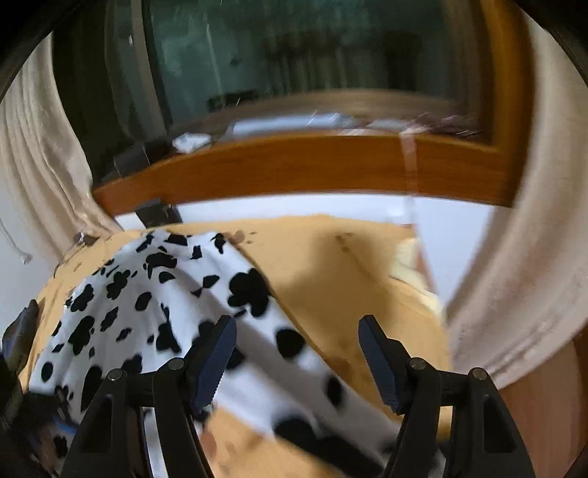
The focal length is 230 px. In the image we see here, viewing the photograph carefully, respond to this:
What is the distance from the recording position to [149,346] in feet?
0.83

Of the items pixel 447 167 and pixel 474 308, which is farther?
pixel 474 308

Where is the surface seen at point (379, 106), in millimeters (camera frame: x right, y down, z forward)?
(158, -290, 346)

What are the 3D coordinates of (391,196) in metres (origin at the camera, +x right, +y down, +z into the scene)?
(0.168, -0.108, 0.369)

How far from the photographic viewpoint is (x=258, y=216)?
1.505ft

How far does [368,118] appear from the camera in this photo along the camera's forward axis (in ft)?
1.10

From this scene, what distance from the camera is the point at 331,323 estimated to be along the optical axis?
26.4 cm

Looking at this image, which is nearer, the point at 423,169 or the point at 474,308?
the point at 423,169

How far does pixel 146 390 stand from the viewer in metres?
0.06

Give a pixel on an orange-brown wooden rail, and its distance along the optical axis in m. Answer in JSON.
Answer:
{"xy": [294, 169], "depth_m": 0.372}

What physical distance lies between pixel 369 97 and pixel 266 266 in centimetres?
38.1

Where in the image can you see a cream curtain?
(522, 257)

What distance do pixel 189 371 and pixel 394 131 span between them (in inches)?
15.40

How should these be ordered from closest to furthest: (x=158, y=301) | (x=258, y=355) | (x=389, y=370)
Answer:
(x=389, y=370), (x=258, y=355), (x=158, y=301)

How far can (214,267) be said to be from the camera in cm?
34.5

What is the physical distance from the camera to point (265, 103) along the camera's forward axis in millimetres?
394

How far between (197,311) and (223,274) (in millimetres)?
79

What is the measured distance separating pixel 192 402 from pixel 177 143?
0.52 m

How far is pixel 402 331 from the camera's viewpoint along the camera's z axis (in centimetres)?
23.6
